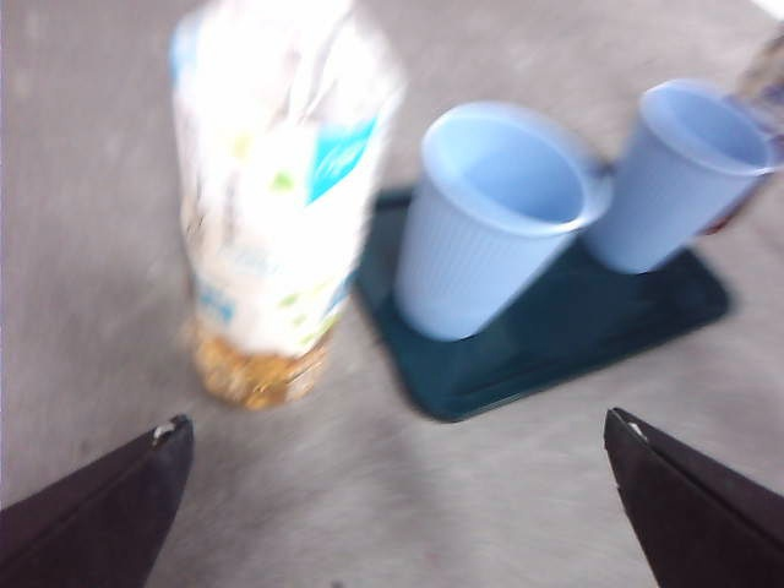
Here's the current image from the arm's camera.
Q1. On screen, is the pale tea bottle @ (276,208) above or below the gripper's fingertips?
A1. above

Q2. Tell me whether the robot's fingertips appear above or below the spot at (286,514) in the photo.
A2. above

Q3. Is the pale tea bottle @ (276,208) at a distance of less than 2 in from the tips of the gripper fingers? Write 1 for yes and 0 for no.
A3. 0

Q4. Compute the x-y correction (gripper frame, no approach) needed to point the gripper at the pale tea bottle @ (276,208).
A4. 1.5 in to the left, 1.5 in up

